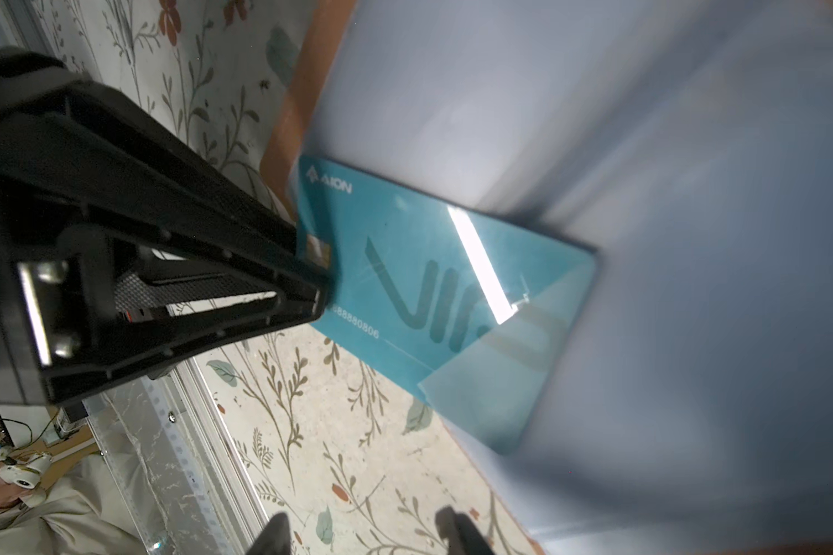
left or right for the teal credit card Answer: right
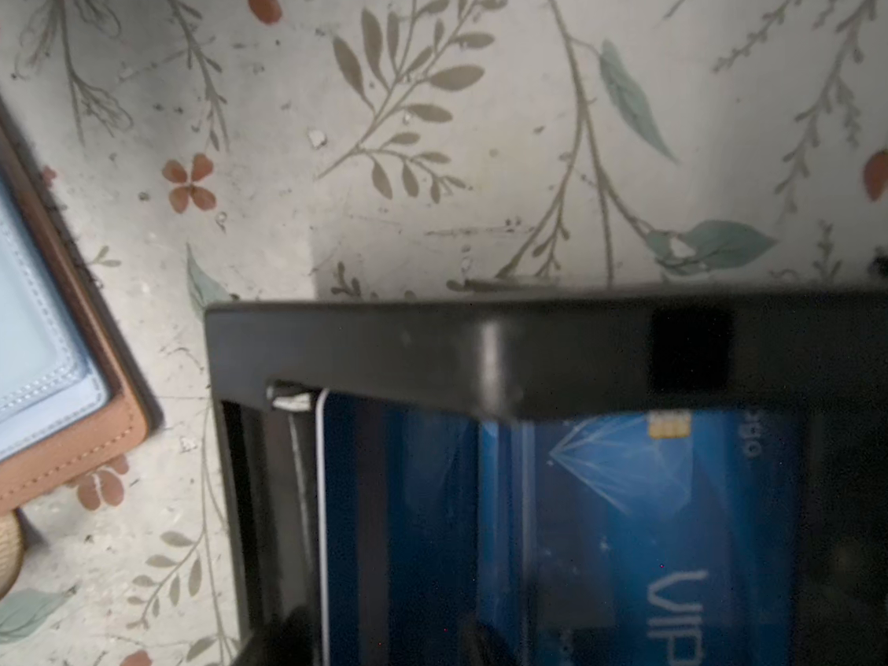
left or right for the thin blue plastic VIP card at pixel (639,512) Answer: right
